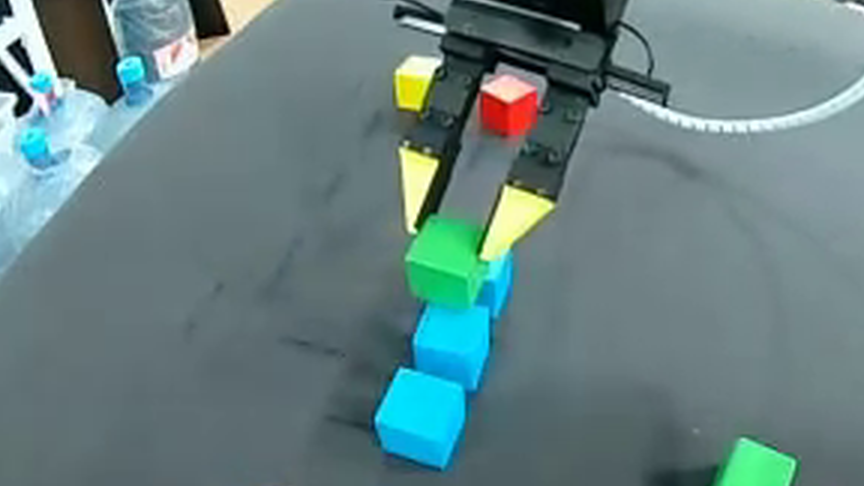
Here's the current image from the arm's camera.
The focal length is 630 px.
In the camera view, does sliding the green cube at (760, 472) toward the blue cube at (418, 418) mean moving it right or left?
Answer:
left
If you tore the picture into two strips with a vertical tear separating the blue cube at (418, 418) from the green cube at (760, 472), which strip would the blue cube at (418, 418) be on, the left or right strip?
Answer:
left
